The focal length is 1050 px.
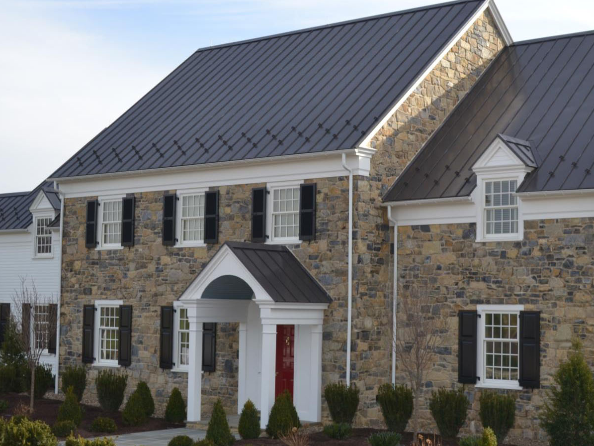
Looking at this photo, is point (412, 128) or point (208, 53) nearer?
point (412, 128)

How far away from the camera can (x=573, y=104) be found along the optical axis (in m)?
22.5

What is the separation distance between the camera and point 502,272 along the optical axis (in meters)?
20.7

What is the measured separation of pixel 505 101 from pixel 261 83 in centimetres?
670

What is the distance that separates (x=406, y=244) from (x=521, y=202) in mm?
2922

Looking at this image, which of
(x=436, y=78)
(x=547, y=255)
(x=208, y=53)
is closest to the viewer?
(x=547, y=255)

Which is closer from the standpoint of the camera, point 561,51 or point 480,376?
point 480,376

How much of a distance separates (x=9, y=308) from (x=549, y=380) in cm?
2011

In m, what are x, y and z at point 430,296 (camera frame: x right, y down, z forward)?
(2.80, 1.55, 21.81)

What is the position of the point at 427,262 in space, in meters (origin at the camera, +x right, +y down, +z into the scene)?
(2.75, 0.83, 21.93)

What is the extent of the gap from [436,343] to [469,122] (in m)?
5.41

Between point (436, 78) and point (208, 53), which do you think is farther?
point (208, 53)

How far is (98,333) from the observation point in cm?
2757

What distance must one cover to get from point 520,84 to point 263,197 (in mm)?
6685

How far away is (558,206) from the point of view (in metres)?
20.0

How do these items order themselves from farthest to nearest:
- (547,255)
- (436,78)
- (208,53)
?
(208,53)
(436,78)
(547,255)

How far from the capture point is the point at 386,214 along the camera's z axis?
22613 millimetres

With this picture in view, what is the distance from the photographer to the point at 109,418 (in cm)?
2314

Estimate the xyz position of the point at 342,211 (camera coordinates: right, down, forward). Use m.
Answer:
(0.96, -0.25, 22.29)

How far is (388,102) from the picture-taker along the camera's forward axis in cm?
2295

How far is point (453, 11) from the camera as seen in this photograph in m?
26.2

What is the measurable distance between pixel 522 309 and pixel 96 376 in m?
12.0

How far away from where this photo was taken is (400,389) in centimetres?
2115
